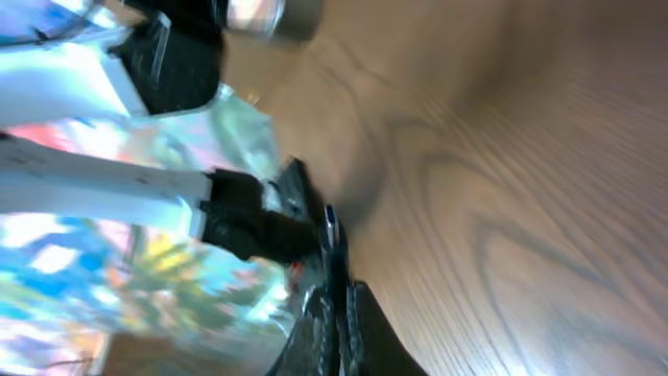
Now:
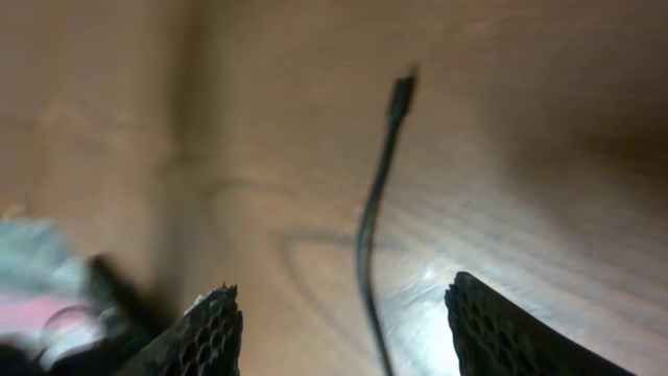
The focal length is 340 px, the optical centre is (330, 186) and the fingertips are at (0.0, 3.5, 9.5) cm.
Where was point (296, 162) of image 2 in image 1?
[534, 171]
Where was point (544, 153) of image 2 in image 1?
out of view
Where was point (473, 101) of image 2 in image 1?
out of view
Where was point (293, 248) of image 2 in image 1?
[491, 235]
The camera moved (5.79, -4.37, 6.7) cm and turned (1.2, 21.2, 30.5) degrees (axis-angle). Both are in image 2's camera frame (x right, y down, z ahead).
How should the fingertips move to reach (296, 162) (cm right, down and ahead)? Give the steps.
In image 1: (534, 171)
Lens distortion: small
Corrected for the turn = (534, 171) rotated by (-1.2, -21.2, -30.5) degrees = (365, 121)
Disparity in x = 365 - 296 = 69 px
Pixels from centre = 365 - 330 = 35 px
Depth = (focal length * move right - pixels from centre * move ahead) / disparity = (340 * 5.79 - 35 * 6.7) / 69 = (1968.6 - 234.5) / 69 = 1734.1 / 69 = 25.1 cm
Right of the camera = (x - centre x) * depth / focal length = (296 - 330) * 25.1 / 340 = -2.5 cm
Down from the camera = (y - centre y) * depth / focal length = (162 - 186) * 25.1 / 340 = -1.8 cm
Offset = (right, down, depth) - fingertips = (-2.5, -1.8, 25.1) - (0.0, 3.5, 9.5) = (-2.5, -5.3, 15.6) cm
Between the fingers? no
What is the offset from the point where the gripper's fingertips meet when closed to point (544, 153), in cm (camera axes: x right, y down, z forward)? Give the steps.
In image 1: out of view, so can't triangulate
Depth by eye ~ 15.5 cm
Right of the camera = (x - centre x) * depth / focal length = (544 - 330) * 15.5 / 340 = 9.8 cm
Down from the camera = (y - centre y) * depth / focal length = (153 - 186) * 15.5 / 340 = -1.5 cm
Offset = (right, down, depth) - fingertips = (9.8, -1.5, 15.5) - (0.0, 3.5, 9.5) = (9.8, -5.0, 6.0) cm
Between the fingers? no
